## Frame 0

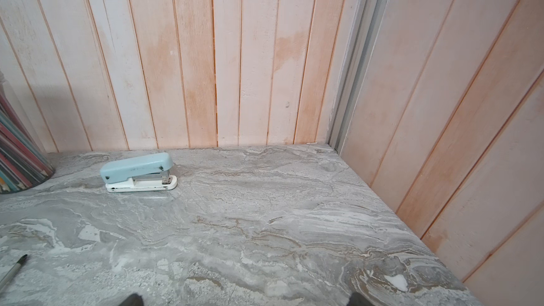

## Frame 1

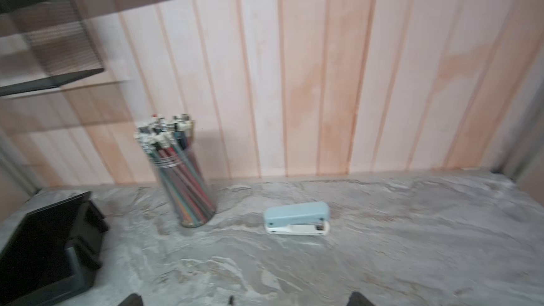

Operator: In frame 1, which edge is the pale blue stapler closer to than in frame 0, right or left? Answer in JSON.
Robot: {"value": "right"}
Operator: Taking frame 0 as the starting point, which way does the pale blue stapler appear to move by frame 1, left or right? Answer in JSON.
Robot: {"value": "right"}
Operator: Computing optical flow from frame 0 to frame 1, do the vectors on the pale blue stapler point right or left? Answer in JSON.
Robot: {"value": "right"}
